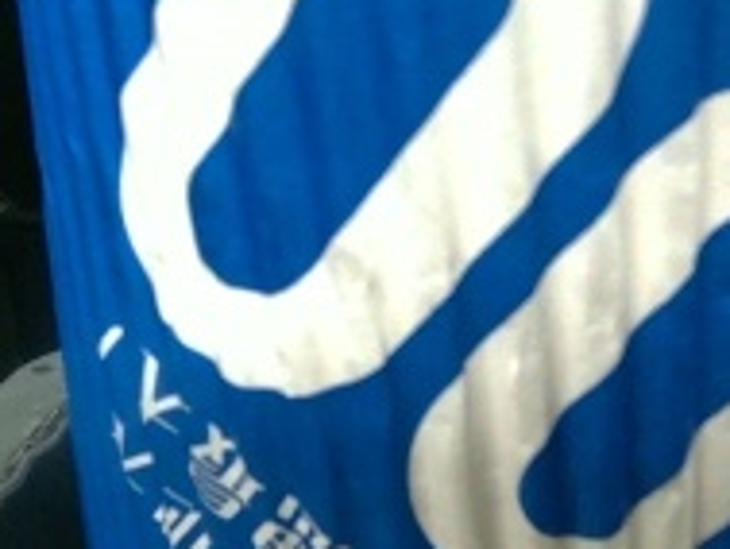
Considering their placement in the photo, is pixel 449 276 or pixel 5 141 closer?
pixel 449 276

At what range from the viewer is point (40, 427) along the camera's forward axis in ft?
0.250

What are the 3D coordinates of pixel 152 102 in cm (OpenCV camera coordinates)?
(-1.3, -1.0, 5.2)

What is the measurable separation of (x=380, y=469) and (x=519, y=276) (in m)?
0.015

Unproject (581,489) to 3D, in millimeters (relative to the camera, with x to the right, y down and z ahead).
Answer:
(14, 14, 55)

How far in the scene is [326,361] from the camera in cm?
5.3

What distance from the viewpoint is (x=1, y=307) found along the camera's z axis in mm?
1252

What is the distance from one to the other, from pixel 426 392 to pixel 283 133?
18mm

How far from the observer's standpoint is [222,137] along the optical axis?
0.051 meters

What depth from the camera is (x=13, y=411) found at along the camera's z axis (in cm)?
7.9

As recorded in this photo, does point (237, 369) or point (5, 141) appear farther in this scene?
point (5, 141)

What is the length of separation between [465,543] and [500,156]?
0.084 feet

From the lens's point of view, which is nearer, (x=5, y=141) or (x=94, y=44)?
(x=94, y=44)

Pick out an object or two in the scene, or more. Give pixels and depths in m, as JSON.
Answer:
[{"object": "ribbed cup", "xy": [484, 322], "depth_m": 0.052}]

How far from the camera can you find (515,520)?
5.5 cm

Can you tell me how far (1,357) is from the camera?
1.252m

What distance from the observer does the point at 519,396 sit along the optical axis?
53 millimetres
